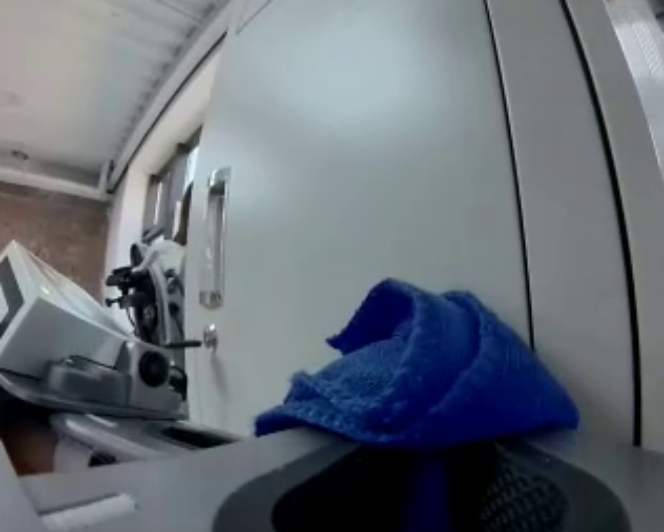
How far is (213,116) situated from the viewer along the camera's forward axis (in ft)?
1.000

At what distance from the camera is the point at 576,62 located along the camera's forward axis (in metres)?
0.075

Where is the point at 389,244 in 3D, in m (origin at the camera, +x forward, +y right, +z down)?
(0.131, 0.023, -0.009)

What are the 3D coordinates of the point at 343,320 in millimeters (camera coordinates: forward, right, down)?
(146, 5, 25)

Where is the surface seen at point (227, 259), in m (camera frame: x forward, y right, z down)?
(0.232, -0.073, -0.004)

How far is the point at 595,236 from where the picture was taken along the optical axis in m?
0.072

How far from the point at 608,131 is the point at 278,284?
6.71 inches

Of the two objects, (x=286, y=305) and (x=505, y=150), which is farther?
(x=286, y=305)

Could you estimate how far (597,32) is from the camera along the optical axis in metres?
0.068

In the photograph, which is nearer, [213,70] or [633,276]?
[633,276]

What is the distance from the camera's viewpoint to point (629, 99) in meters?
0.062

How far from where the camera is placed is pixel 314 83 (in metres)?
0.185

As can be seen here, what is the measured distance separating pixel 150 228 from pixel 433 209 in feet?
11.415

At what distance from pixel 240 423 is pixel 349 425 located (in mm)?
153

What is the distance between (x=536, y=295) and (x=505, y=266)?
1.4 cm

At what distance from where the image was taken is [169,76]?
207.4cm

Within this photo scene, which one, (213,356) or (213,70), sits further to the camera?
(213,70)

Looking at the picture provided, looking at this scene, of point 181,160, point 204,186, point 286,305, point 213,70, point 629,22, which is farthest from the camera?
point 181,160

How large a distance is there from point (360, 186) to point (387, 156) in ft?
0.063

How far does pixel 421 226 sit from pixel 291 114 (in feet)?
0.424

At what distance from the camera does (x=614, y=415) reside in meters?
0.064

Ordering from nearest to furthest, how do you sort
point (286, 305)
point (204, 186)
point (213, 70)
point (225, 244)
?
point (286, 305) → point (225, 244) → point (204, 186) → point (213, 70)

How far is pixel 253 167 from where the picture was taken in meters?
0.223
